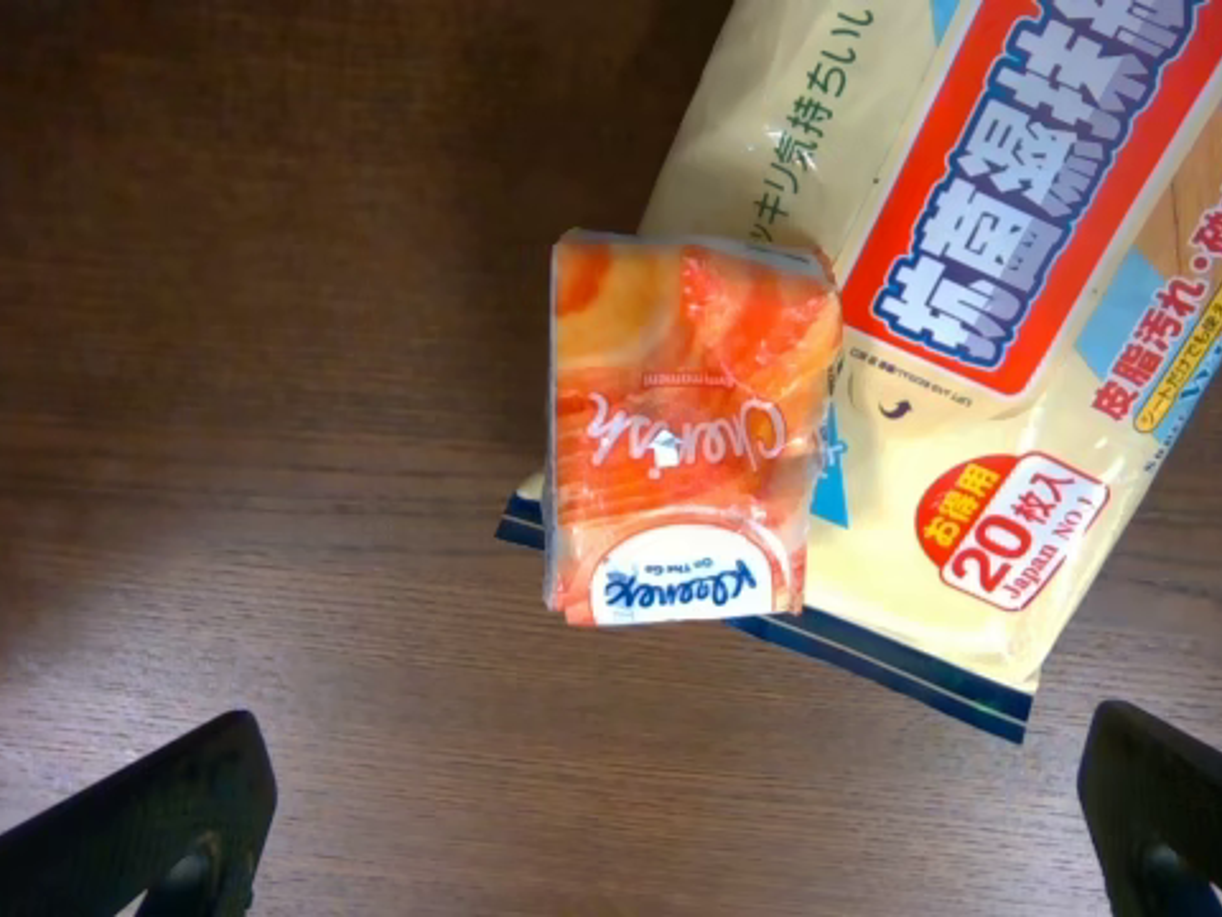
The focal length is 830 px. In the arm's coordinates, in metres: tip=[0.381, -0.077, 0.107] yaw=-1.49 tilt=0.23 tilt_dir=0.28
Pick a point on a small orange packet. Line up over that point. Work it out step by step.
Small orange packet: pixel (693, 319)
Going straight down, the gripper lands at: (693, 559)
Offset right in the image ~ 0.000 m
Offset up in the image ~ 0.045 m
Image right, in the arm's axes = (cos(yaw), sin(yaw)) = (cos(-1.49), sin(-1.49)) = (0.081, -0.997)
Image up, in the arm's axes = (-sin(yaw), cos(yaw)) = (0.997, 0.081)
Move = offset right * image right + offset up * image up = 0.000 * (0.081, -0.997) + 0.045 * (0.997, 0.081) = (0.045, 0.004) m
Goal = tip + move = (0.381, -0.077) + (0.045, 0.004) = (0.426, -0.073) m
Distance to move = sqrt(0.045**2 + 0.004**2) = 0.045 m
Lined up before moving (within 0.02 m)? 0.045 >= 0.02, so no
